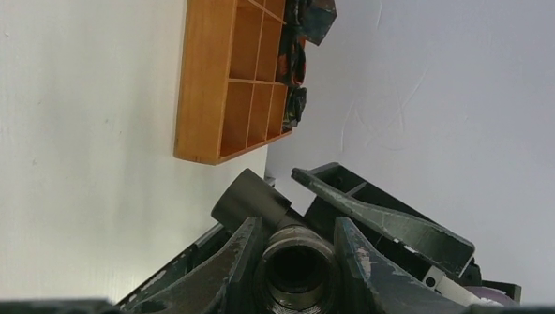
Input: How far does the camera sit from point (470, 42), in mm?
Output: 740 millimeters.
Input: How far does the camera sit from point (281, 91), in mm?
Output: 623 millimeters.
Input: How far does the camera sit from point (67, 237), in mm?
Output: 300 millimeters.
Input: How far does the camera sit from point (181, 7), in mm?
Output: 393 millimeters.
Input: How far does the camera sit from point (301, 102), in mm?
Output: 665 millimeters.
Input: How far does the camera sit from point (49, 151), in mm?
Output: 270 millimeters.
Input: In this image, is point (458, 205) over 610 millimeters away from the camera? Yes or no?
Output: Yes.
